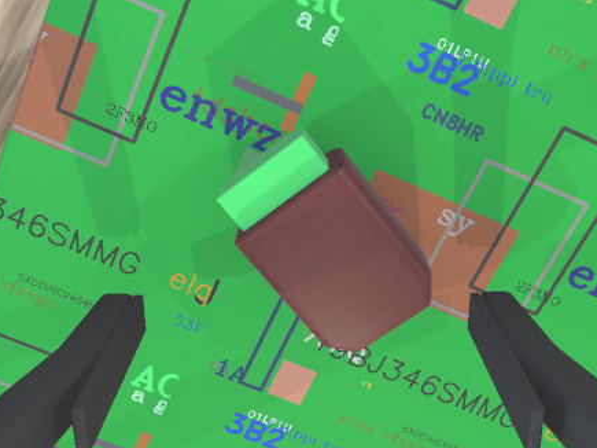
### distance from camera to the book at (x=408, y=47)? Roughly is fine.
About 13 cm

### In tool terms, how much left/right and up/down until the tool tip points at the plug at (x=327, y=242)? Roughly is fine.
Right by 0 cm and up by 2 cm

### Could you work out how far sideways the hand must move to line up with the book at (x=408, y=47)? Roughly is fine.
Right by 2 cm

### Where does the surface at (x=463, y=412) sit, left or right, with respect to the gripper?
Right

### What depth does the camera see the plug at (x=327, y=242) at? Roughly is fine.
About 12 cm

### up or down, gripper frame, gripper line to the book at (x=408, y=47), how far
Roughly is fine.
Up by 6 cm

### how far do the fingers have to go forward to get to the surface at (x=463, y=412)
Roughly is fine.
About 1 cm

